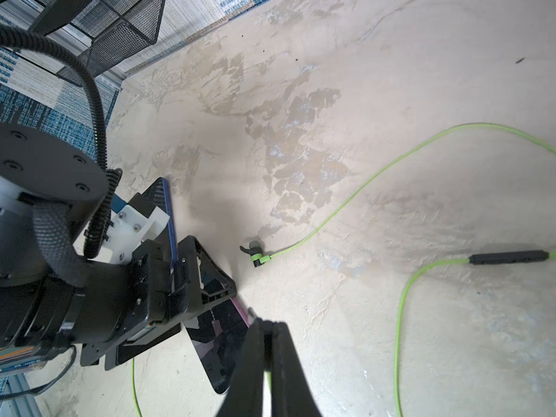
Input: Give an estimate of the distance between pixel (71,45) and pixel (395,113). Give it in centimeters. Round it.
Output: 79 cm
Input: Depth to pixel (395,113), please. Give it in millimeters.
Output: 219 mm
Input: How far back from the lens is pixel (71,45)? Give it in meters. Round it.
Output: 0.57 m
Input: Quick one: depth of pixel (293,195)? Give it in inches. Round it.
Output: 10 in
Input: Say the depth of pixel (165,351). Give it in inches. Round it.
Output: 12 in
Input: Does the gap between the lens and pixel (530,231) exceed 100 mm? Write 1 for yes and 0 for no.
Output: 1
